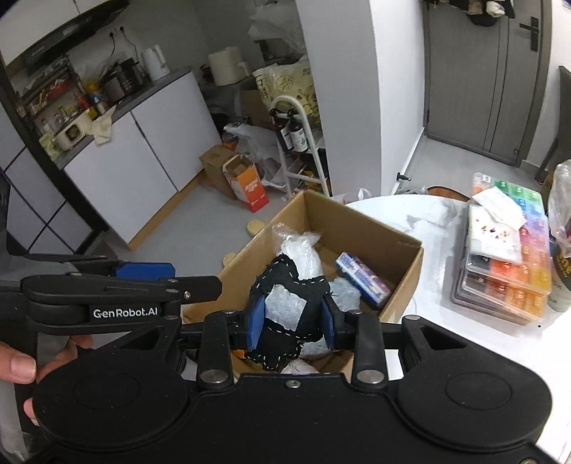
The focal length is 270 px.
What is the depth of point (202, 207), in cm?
162.0
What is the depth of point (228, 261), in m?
1.263
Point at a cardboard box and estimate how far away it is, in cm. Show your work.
Position in the image: (238, 170)
Edges: (233, 190), (259, 176)
Size in pixels = √((259 - 233)² + (190 - 176)²) = 30 px
True size ≈ 15.7 cm
Depth = focal length × true size / size in pixels = 270 × 15.7 / 30 = 141.3 cm
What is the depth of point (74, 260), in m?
0.157
